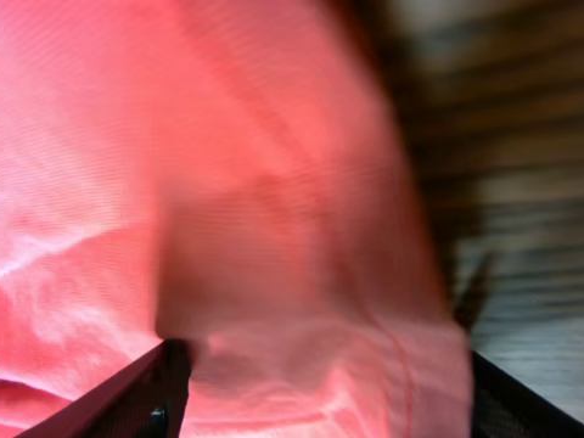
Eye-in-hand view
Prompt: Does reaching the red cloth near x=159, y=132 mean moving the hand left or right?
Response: left

